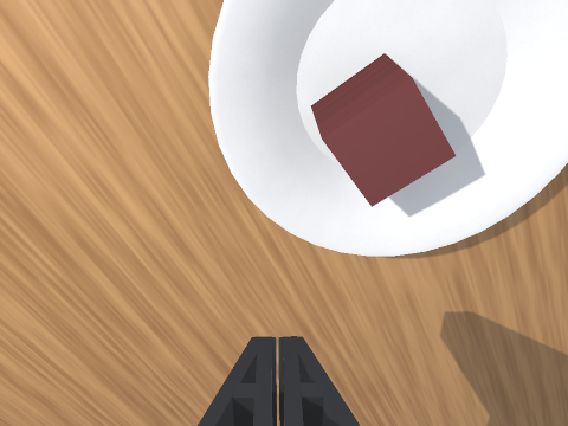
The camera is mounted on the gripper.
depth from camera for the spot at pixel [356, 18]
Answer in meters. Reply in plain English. I'd say 0.155 m.
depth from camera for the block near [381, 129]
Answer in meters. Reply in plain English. I'd say 0.142 m.
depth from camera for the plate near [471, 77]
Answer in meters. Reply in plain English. I'd say 0.169 m.
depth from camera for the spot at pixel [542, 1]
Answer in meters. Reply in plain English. I'd say 0.150 m.
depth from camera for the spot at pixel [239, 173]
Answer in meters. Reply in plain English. I'd say 0.168 m.
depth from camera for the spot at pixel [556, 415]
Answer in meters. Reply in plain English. I'd say 0.304 m.
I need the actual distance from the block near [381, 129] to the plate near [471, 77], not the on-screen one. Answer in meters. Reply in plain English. Roughly 0.054 m.
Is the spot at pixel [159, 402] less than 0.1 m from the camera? No
